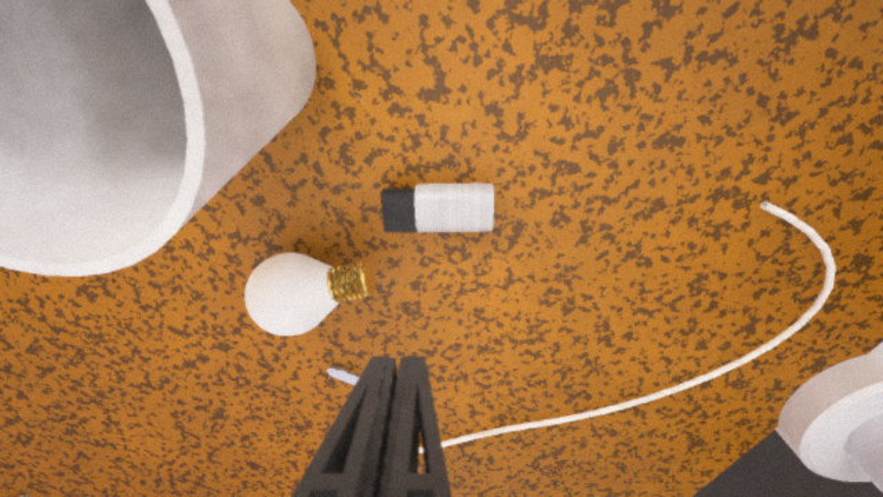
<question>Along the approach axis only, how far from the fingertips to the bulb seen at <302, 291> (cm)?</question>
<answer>Approx. 8.3 centimeters.</answer>
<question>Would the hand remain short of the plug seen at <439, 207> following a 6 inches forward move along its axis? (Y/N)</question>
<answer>N.</answer>
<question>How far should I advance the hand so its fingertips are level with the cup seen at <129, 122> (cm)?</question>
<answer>7.0 centimeters ahead.</answer>
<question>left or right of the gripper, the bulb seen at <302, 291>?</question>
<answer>I'm going with left.</answer>
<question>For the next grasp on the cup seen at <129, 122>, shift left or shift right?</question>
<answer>Easy: left.</answer>
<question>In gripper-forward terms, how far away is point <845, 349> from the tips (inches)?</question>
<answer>4.4 inches in the pointing direction.</answer>
